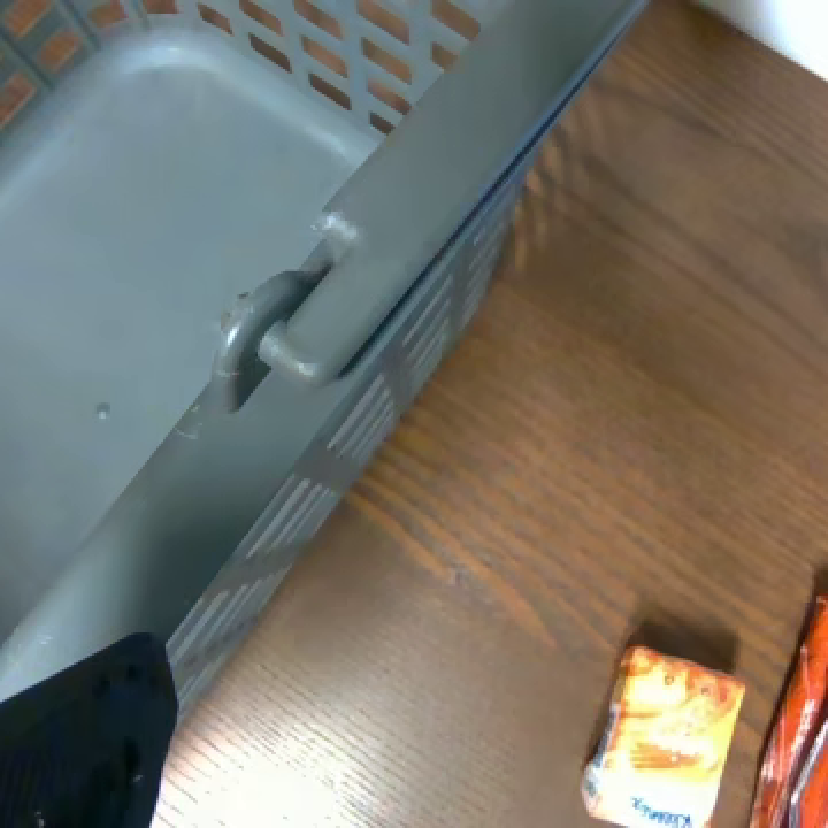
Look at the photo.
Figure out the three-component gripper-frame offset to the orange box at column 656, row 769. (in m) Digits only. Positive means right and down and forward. (+0.058, +0.207, +0.151)
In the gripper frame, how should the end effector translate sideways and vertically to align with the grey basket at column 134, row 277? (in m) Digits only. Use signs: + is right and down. (-0.197, +0.030)
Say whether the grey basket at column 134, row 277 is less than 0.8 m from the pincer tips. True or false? true
